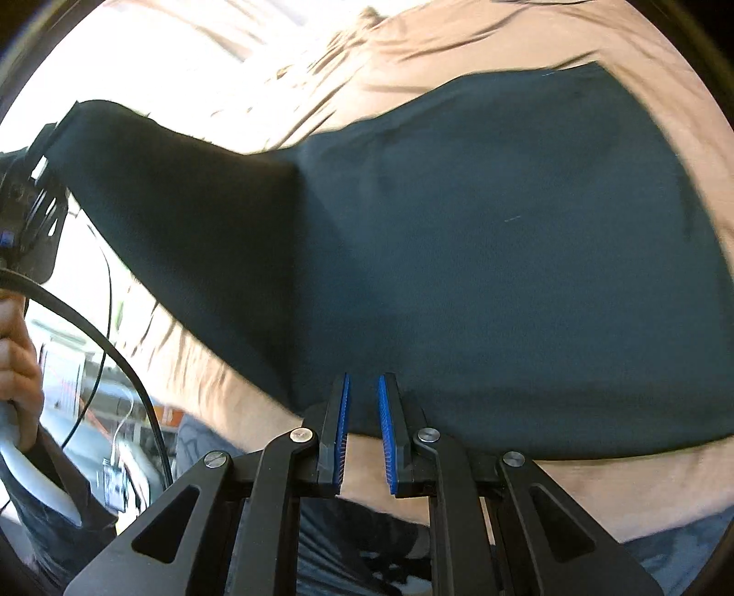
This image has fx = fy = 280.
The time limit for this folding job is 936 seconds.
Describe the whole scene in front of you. A dark cloth is spread over a wrinkled tan covering, and its left end is raised beside what looks like another gripper. A person's hand holds a handle at the left edge, and your two gripper fingers reach in from the bottom. Cables and some blurry equipment are visible at the lower left.
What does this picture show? A dark piece of fabric lies on a wrinkled tan cloth, with one end lifted up at the left and your open gripper in the foreground.
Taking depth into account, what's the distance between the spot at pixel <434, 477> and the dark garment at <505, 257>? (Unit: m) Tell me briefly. Looks like 0.108 m.
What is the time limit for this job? The time limit is 936 seconds.
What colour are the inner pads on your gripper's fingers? Blue.
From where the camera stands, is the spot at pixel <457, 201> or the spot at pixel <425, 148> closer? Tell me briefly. The spot at pixel <457, 201>, it seems.
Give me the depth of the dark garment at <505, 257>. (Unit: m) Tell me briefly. That's 0.130 m.
